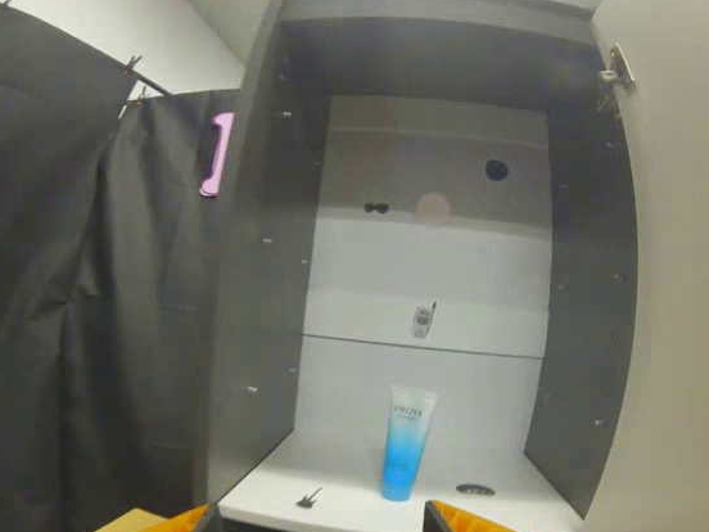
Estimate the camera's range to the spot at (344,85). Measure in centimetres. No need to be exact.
The camera is 57 centimetres from the spot at (344,85).
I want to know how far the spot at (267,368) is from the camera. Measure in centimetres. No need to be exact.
Roughly 42 centimetres from the viewpoint.
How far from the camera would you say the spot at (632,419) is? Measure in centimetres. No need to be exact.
Maybe 24 centimetres.
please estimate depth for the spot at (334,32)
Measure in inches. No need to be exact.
16 inches.
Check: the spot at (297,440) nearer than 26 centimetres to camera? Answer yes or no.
No
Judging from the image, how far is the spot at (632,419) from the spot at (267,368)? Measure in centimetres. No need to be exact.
The distance is about 36 centimetres.
